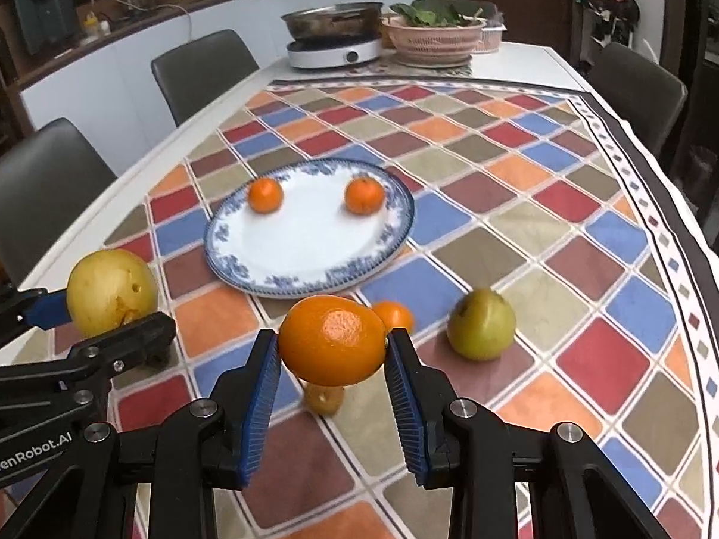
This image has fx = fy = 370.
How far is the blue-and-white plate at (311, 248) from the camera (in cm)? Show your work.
True size ≈ 21.5 cm
Edge pixels: (205, 249), (414, 207)
Size in the image = √((414 − 205)² + (249 − 207)²) = 213 px
Distance = focal length × true size / size in the image = 370 × 21.5 / 213 = 37.3 cm
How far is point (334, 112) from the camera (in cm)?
61.5
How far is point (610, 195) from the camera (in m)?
0.354
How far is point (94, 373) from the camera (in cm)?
10.7
